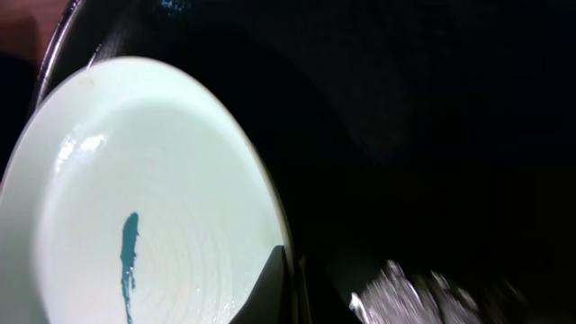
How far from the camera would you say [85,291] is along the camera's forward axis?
14.5cm

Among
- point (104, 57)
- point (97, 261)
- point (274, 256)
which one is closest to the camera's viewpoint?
point (274, 256)

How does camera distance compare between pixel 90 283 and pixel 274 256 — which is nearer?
pixel 274 256

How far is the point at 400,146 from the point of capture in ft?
0.345

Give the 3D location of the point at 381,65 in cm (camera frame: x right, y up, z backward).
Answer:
(3.5, 3.5, -10.7)

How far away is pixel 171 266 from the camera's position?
12.8 centimetres

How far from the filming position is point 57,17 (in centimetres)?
21.4

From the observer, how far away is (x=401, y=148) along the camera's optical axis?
0.105 metres

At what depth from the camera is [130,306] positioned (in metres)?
0.136

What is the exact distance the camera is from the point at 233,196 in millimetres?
118

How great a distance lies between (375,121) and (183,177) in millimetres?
82

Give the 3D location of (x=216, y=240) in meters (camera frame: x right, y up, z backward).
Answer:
(-0.028, -0.033, -0.120)

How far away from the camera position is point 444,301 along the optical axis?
0.100m

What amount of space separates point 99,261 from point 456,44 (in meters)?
0.179

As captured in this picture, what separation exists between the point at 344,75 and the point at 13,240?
0.620 ft

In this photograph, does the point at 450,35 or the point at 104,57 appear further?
the point at 104,57
